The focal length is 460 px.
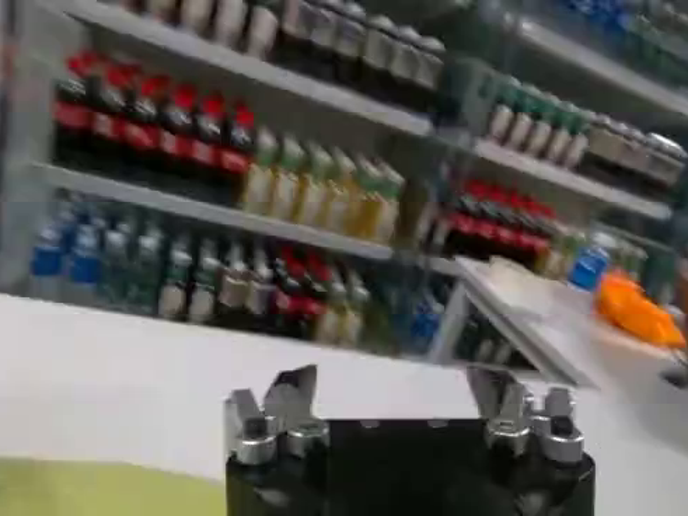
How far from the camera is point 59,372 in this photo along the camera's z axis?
0.384 m

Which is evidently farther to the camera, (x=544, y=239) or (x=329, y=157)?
(x=544, y=239)

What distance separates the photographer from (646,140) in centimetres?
146.2

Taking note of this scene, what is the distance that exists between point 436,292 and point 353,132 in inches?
23.23

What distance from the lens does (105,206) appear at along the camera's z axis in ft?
4.307

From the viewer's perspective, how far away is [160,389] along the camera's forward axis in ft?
1.316

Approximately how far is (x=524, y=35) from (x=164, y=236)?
114.6cm

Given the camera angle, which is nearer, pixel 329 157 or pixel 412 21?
pixel 329 157

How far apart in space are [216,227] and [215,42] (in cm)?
51.7

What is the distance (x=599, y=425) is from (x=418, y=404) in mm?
268

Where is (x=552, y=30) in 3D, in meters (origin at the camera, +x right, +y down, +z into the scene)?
(0.610, -0.664, 1.320)

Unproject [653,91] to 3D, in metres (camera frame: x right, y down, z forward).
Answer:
(1.004, -0.538, 1.445)

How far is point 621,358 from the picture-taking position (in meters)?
0.866

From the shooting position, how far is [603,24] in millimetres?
1329

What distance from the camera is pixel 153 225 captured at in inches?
50.05

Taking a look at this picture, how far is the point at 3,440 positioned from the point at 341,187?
100.2cm

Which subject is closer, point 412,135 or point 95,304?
point 95,304

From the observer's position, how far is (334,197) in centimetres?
123.6

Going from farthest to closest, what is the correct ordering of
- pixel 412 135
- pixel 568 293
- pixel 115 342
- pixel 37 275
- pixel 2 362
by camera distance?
pixel 412 135
pixel 37 275
pixel 568 293
pixel 115 342
pixel 2 362

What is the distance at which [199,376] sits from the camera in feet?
1.418

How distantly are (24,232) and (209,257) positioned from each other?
0.423 m

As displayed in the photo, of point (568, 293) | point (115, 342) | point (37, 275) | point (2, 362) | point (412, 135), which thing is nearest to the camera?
point (2, 362)

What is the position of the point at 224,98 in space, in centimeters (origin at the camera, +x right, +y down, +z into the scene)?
(-32.5, -43.6, 129.0)
